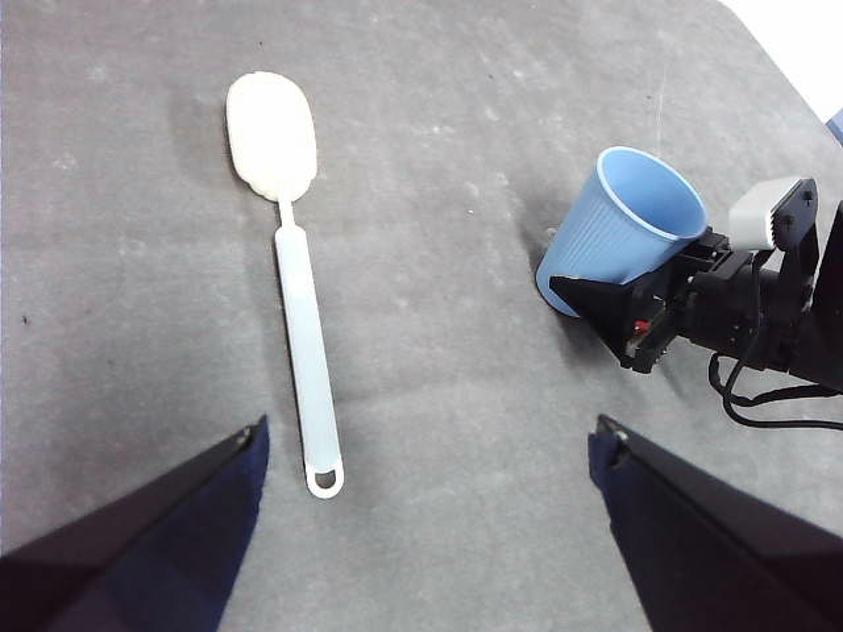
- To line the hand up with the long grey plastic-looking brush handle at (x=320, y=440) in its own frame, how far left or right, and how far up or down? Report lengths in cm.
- Left 6 centimeters, down 10 centimeters.
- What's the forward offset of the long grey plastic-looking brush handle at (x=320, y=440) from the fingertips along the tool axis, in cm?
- Roughly 16 centimeters.
